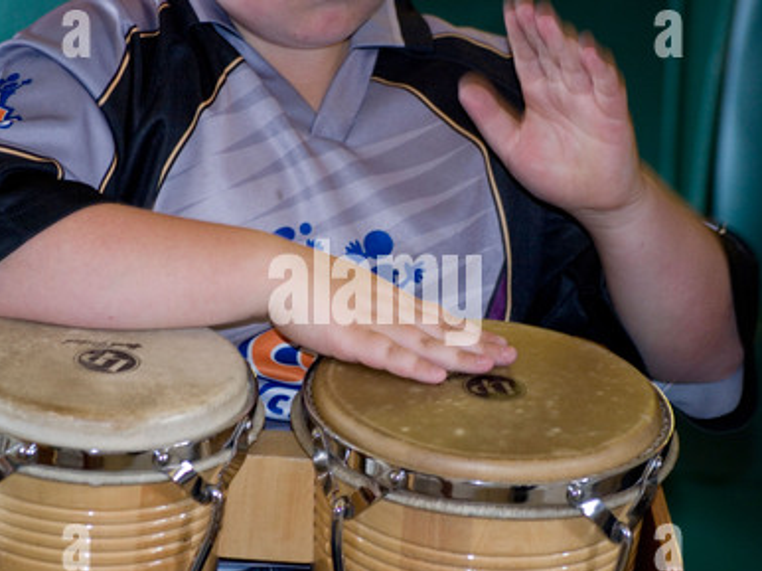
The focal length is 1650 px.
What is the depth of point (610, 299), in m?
1.210
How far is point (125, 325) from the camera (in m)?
1.012
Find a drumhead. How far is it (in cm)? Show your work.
Location: (500, 413)
Edge pixels: (314, 413), (670, 413)
Size in pixels = 670 − 314 = 356 px
Real size ≈ 20.9 cm
Distance = focal length × real size / size in pixels = 1650 × 20.9 / 356 = 96.9 cm
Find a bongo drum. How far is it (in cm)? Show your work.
Location: (486, 473)
Edge pixels: (320, 489), (676, 453)
Size in pixels = √((676 − 320)² + (489 − 453)²) = 358 px
Real size ≈ 20.6 cm
Distance = focal length × real size / size in pixels = 1650 × 20.6 / 358 = 94.9 cm
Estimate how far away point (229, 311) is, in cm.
102.3
